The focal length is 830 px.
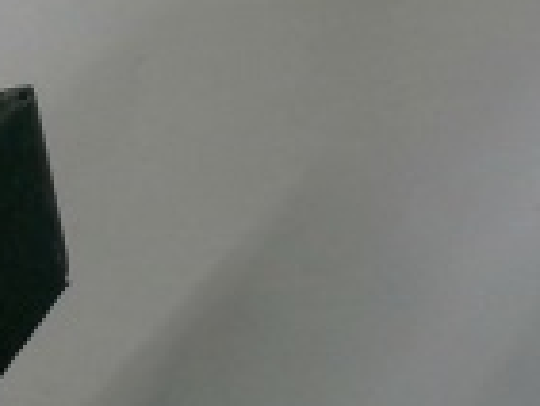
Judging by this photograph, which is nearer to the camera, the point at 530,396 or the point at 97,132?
the point at 530,396

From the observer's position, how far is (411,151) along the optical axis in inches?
5.02

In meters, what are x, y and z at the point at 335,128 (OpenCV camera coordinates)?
(0.011, -0.012, 0.132)

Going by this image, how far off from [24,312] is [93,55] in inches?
2.74

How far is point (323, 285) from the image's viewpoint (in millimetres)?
124

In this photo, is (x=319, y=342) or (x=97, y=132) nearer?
(x=319, y=342)

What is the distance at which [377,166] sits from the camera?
128mm

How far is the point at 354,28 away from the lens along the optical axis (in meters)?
0.137

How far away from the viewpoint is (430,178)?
4.93 inches

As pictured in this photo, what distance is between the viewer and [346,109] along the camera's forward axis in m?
0.132

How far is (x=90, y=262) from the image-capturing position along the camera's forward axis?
13.4 centimetres

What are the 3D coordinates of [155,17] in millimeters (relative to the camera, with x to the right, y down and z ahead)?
(-19, -32, 147)

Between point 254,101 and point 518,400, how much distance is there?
0.062 m

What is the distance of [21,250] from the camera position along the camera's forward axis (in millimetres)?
85

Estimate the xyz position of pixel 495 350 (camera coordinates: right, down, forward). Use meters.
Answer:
(0.032, 0.021, 0.115)

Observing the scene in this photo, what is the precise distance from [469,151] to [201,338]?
0.160ft

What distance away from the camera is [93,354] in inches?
5.06

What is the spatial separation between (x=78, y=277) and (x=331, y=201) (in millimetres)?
40
